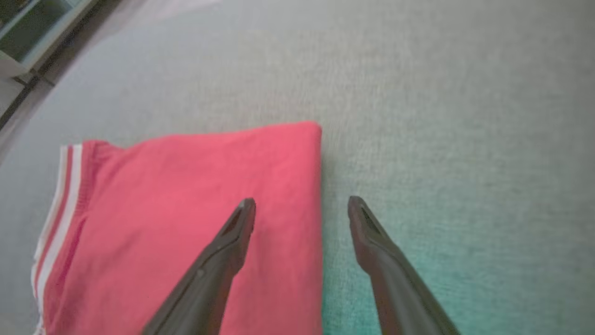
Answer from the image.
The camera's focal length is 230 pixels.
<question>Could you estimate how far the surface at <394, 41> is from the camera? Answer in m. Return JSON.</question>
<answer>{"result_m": 0.181}</answer>
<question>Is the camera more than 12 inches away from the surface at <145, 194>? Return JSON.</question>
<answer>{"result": false}</answer>
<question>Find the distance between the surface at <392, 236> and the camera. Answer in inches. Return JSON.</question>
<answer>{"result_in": 5.0}</answer>
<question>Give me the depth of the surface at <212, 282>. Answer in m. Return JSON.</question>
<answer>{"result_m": 0.068}</answer>
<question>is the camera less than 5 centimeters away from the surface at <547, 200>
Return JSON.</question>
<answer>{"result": false}</answer>
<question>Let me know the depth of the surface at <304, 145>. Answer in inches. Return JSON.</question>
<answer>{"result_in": 5.2}</answer>
